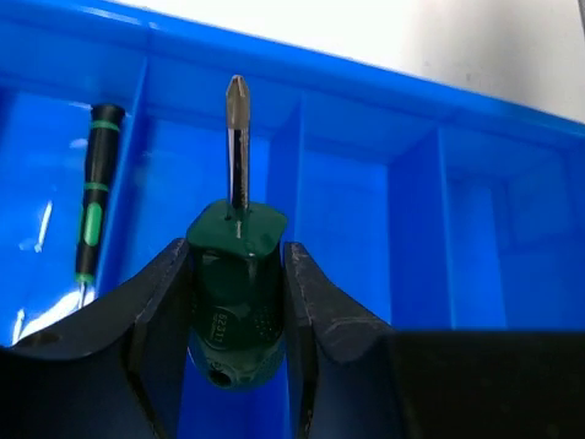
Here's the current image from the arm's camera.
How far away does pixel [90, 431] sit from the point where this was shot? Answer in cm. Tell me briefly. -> Around 6.0 centimetres.
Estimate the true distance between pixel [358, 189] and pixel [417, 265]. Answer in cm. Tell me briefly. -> 6.5 centimetres
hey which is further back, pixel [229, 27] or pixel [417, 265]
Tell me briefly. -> Pixel [229, 27], I'd say.
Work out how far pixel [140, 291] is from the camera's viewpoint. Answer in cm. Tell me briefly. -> Pixel [140, 291] sits about 9.9 centimetres away.
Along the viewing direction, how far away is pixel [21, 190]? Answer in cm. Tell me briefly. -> Its depth is about 24.4 centimetres.
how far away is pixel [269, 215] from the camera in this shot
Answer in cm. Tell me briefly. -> About 13.8 centimetres from the camera.
